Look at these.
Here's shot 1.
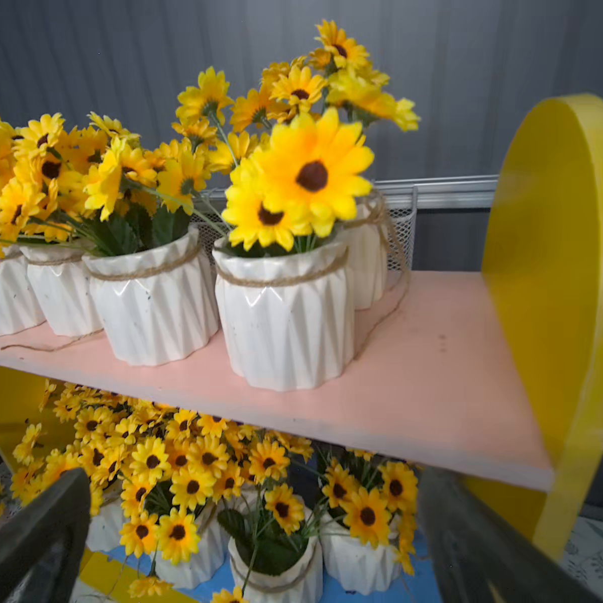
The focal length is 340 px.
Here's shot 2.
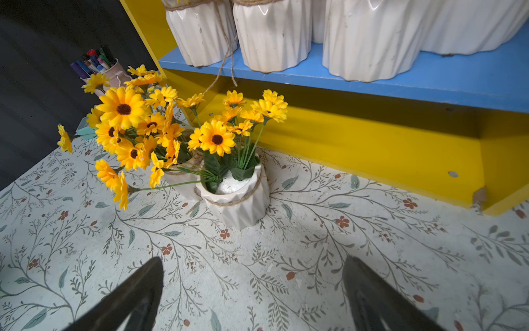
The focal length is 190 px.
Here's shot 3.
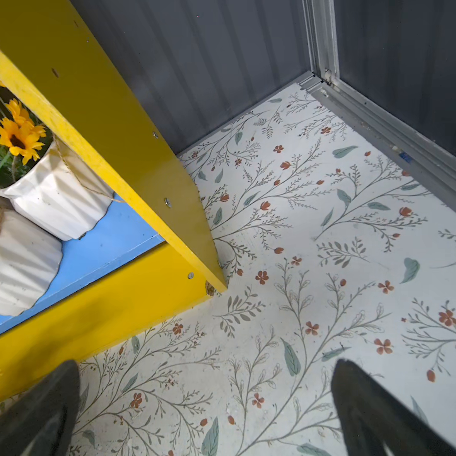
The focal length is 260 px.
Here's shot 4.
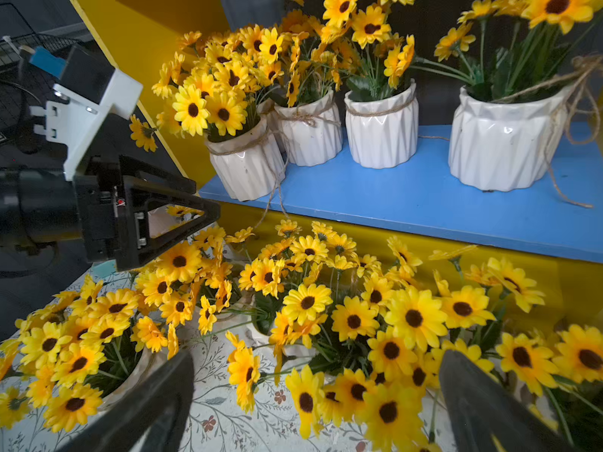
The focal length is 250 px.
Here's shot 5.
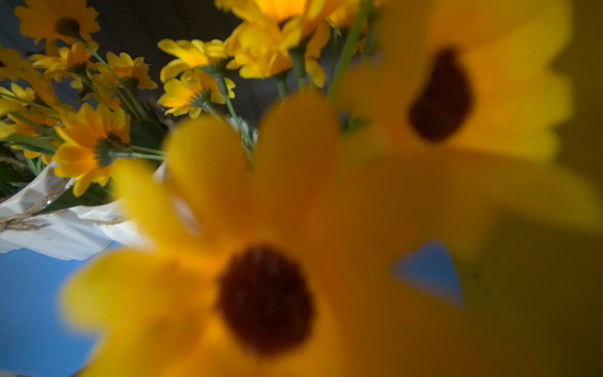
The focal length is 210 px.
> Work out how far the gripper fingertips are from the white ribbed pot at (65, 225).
Estimated at 20.3 centimetres.
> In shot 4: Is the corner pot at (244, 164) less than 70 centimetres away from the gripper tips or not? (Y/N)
Y
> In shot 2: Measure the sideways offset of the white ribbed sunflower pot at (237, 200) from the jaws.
Should be 2.4 centimetres left.
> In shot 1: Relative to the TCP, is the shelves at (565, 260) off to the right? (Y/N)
Y
